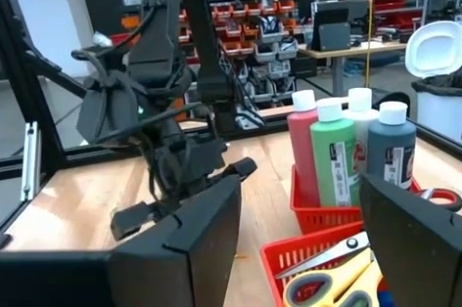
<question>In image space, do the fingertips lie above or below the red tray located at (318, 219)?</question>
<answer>above</answer>
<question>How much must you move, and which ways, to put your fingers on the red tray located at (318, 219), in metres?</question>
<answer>right: 0.04 m, down: 0.16 m, forward: 0.20 m</answer>
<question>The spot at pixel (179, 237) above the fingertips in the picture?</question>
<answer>no</answer>
